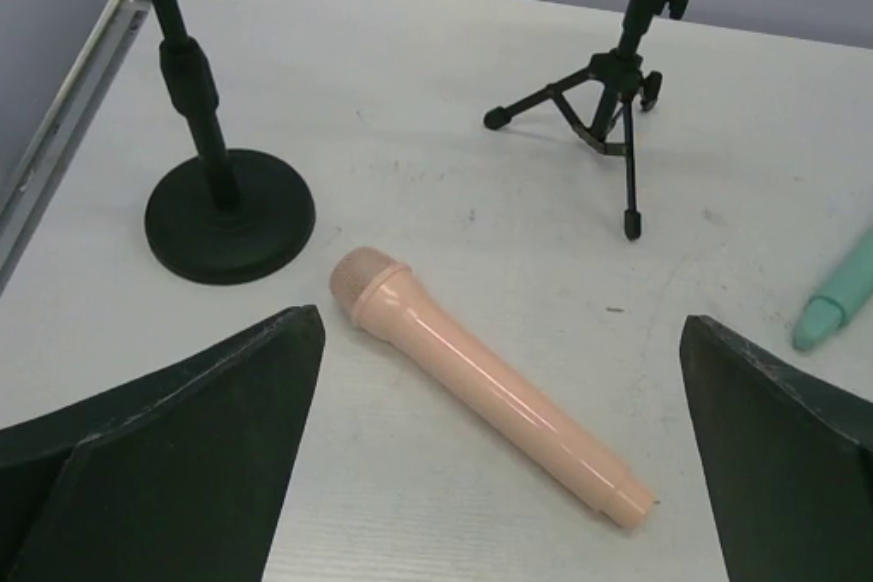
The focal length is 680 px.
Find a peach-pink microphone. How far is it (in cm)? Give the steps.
Location: (384, 300)
Opposite edges: (343, 261), (636, 526)
Apparent span = √((636 − 343)² + (526 − 261)²) = 395 px
Real span ≈ 23.1 cm
Distance = focal length × real span / apparent span = 680 × 23.1 / 395 = 39.8 cm
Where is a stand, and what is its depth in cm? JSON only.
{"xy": [617, 69], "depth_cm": 47.7}
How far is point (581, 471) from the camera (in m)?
0.38
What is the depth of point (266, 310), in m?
0.43
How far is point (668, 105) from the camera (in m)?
0.61
